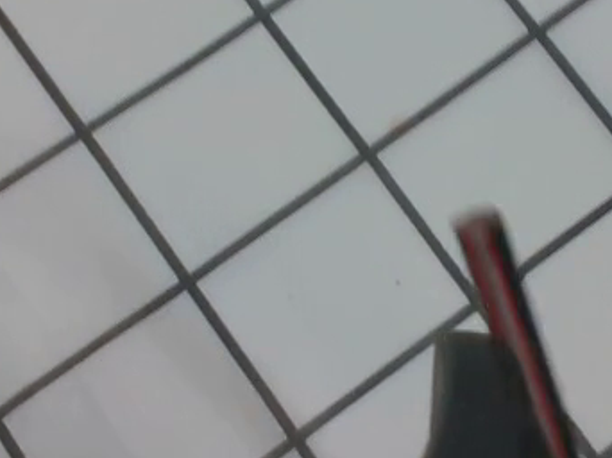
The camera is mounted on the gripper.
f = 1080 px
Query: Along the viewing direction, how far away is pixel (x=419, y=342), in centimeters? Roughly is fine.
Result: Roughly 23 centimeters from the viewpoint.
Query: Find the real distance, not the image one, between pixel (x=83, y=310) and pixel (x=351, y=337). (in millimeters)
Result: Around 57 millimeters.
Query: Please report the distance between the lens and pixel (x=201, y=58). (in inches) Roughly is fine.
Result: Around 9 inches.
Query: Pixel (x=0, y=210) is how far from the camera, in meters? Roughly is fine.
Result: About 0.23 meters from the camera.
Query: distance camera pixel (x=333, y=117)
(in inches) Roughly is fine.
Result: It's roughly 9 inches from the lens.
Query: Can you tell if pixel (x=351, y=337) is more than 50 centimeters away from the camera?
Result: no
